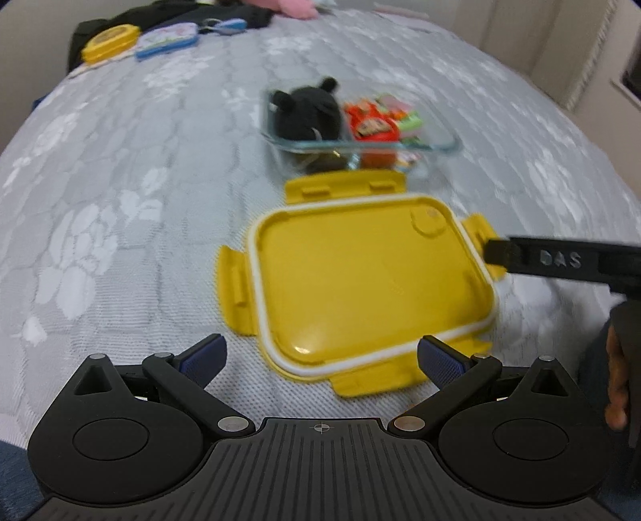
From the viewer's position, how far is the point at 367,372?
0.570 ft

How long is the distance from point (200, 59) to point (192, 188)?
389mm

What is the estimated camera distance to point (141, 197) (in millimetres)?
237

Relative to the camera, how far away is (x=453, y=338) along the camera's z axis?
189 mm

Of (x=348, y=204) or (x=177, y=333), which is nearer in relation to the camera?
(x=177, y=333)

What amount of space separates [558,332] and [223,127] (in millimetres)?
404

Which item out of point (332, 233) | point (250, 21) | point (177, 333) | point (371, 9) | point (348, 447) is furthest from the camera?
point (371, 9)

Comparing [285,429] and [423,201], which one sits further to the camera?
[423,201]

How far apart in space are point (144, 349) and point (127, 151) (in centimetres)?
23.9

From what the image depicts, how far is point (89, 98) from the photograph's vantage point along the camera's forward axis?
0.357 m

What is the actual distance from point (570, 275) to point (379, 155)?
0.190 metres

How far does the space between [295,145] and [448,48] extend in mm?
840

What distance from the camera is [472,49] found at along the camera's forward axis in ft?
2.524

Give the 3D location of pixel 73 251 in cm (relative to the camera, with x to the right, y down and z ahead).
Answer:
(-21.9, -1.2, 19.8)

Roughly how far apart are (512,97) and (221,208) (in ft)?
2.241

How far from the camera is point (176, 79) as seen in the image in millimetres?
383

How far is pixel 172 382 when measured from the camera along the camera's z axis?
0.076 metres

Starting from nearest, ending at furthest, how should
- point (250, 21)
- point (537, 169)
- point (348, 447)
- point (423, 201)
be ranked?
point (348, 447)
point (423, 201)
point (537, 169)
point (250, 21)

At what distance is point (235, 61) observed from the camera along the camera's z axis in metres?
0.429

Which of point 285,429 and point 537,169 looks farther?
point 537,169

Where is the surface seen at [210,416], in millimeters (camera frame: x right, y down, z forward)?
(-27, 37, 63)

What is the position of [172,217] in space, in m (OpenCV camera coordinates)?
(-0.125, -0.040, 0.228)

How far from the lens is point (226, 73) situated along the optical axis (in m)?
0.395
